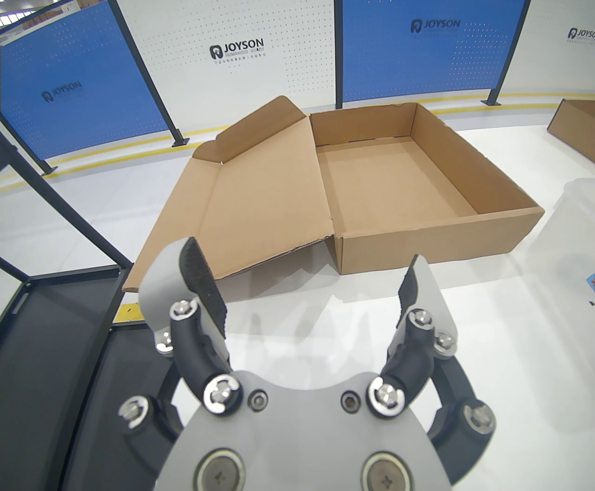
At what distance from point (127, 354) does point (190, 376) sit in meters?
0.585

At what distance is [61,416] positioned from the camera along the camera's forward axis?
333 mm

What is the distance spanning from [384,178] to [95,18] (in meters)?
1.905

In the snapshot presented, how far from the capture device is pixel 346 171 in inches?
15.54

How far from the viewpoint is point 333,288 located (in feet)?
0.820

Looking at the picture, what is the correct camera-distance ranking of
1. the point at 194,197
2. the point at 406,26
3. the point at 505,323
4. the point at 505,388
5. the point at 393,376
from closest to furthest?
the point at 393,376, the point at 505,388, the point at 505,323, the point at 194,197, the point at 406,26

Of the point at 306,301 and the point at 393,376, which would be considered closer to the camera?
the point at 393,376

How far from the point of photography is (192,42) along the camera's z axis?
1305mm

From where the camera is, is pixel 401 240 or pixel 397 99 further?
pixel 397 99

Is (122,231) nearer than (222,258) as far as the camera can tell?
No

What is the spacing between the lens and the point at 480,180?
0.283m

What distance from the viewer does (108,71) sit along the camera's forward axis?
1317mm

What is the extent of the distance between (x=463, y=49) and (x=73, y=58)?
2.609 meters

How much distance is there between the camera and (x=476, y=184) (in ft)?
0.957

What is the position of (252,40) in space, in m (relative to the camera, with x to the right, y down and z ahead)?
(-0.231, -1.302, 1.345)

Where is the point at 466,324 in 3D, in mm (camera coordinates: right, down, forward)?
(173, 77, 208)

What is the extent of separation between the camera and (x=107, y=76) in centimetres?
133.5

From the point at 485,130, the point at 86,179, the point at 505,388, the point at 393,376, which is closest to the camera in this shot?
the point at 393,376

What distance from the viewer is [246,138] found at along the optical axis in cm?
41.5

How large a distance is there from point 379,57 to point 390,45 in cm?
9.9

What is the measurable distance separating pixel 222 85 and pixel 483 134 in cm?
164.3

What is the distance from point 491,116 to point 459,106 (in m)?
0.281

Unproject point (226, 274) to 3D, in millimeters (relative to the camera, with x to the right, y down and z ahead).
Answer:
(-61, 28, 219)
